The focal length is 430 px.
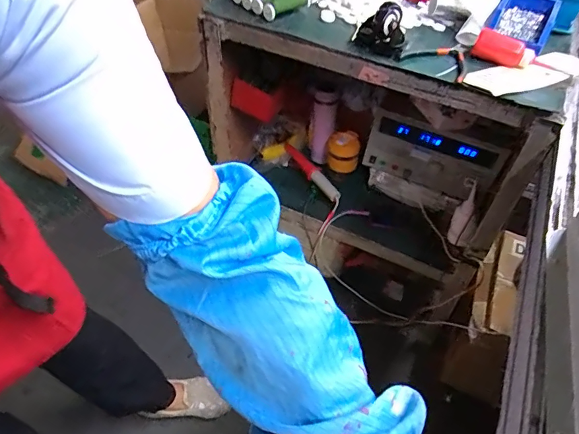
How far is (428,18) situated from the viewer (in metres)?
0.891

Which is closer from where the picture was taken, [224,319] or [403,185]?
[224,319]

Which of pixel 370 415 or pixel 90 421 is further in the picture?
pixel 90 421

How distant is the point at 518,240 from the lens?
108.4 centimetres

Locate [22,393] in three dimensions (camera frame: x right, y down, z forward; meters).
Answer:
(-0.637, 0.422, 1.025)

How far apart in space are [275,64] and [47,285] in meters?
0.773

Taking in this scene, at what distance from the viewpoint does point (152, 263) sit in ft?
0.885

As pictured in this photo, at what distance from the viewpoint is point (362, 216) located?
3.602ft

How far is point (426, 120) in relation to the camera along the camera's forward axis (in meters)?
1.007

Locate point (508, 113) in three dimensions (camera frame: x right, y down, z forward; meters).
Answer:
(0.360, -0.170, 0.699)

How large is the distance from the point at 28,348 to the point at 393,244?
2.596 feet

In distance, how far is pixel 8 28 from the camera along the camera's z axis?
165 mm

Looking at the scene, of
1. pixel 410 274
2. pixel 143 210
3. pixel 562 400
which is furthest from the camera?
pixel 410 274

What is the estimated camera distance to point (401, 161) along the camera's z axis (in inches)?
43.52

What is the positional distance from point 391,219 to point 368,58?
487 millimetres

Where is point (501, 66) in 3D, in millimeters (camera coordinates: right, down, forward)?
(390, -276, 780)

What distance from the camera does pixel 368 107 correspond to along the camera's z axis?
1189 mm

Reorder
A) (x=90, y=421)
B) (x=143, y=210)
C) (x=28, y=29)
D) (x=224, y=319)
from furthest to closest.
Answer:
(x=90, y=421) → (x=224, y=319) → (x=143, y=210) → (x=28, y=29)

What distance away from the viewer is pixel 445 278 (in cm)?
100.7

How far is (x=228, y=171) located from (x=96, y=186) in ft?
0.282

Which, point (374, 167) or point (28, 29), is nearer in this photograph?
point (28, 29)

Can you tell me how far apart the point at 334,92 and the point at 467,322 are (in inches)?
25.83

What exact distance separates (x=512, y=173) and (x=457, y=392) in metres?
0.631
